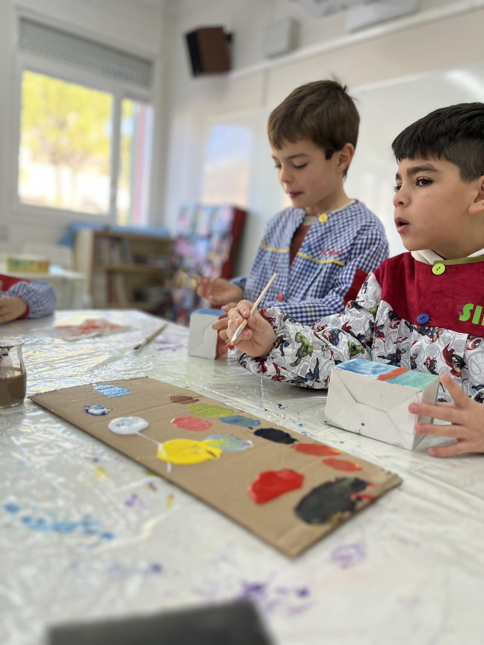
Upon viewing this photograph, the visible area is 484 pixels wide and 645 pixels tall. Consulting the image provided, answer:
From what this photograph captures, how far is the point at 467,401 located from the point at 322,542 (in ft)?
1.10

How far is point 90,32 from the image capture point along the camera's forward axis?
3883 millimetres

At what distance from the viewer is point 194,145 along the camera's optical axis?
424 centimetres

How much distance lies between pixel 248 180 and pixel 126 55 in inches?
66.0

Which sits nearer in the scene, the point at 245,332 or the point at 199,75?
the point at 245,332

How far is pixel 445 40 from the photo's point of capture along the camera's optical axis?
8.21 feet

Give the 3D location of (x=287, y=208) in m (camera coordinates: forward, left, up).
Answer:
(1.52, -0.14, 0.36)

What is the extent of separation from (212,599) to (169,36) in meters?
4.92

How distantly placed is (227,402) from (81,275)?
2053mm

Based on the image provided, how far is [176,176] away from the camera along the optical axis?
14.7ft

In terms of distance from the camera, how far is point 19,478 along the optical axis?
0.50 metres

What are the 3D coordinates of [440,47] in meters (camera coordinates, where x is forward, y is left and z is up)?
(2.53, -1.04, 1.44)

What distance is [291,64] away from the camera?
331 cm

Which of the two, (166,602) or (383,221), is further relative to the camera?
(383,221)

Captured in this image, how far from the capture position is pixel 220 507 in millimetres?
466

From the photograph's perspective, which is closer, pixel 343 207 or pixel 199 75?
pixel 343 207

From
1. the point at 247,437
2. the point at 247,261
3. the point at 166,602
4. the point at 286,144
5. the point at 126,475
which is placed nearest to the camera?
the point at 166,602

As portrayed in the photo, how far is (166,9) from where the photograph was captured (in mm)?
4246

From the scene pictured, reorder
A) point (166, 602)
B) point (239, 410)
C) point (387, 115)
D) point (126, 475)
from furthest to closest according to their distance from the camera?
point (387, 115)
point (239, 410)
point (126, 475)
point (166, 602)

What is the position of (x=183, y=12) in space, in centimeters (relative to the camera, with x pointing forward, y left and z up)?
(423, 52, 272)

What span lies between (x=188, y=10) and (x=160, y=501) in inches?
185

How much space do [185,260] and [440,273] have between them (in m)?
3.20

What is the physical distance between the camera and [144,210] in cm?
462
